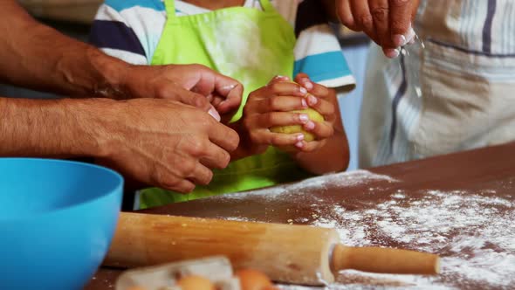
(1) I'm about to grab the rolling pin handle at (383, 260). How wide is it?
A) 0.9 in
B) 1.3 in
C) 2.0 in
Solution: A
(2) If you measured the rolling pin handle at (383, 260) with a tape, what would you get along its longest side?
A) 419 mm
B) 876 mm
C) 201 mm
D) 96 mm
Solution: D
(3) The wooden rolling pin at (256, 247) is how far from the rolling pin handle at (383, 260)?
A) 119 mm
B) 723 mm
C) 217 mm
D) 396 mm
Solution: A
